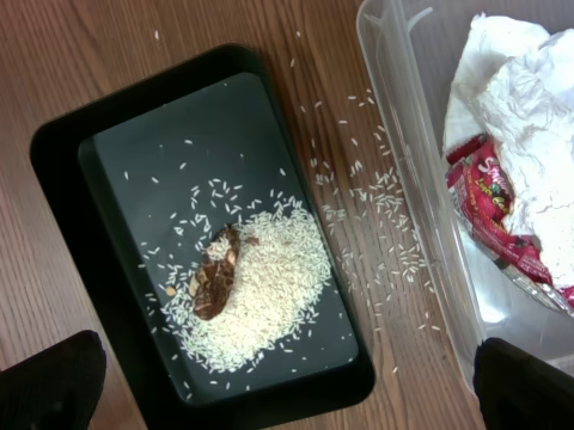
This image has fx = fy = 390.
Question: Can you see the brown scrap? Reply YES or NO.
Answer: YES

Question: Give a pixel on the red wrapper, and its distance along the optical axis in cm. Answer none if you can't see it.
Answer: (500, 215), 26.9 centimetres

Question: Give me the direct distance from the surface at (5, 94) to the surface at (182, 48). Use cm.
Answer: 15.8 centimetres

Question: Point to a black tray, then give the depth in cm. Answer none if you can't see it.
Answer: (124, 157), 31.6 centimetres

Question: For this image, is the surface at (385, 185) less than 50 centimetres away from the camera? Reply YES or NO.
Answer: YES

